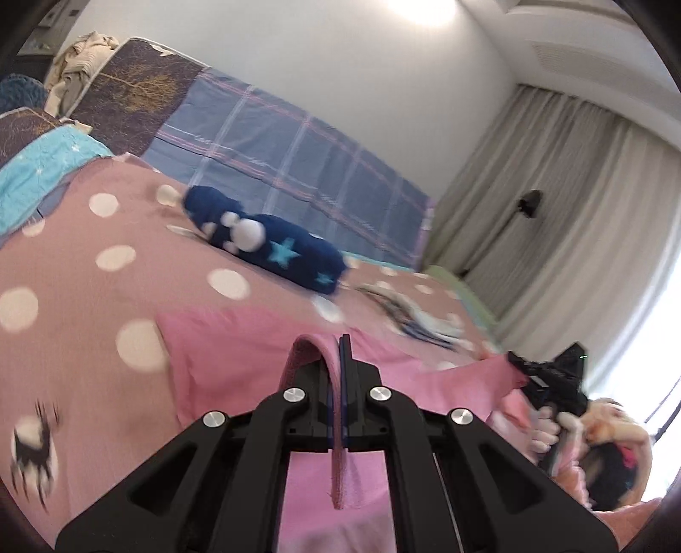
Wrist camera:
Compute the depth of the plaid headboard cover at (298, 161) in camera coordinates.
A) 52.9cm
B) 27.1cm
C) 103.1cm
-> C) 103.1cm
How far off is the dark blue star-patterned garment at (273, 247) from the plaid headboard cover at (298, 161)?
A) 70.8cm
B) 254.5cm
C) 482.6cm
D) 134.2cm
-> A) 70.8cm
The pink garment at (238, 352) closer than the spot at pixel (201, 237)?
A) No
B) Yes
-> B) Yes
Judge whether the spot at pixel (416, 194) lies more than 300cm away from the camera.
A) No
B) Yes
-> A) No
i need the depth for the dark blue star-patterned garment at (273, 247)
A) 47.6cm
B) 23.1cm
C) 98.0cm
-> A) 47.6cm
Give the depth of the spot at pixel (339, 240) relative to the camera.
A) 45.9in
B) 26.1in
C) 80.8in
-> A) 45.9in
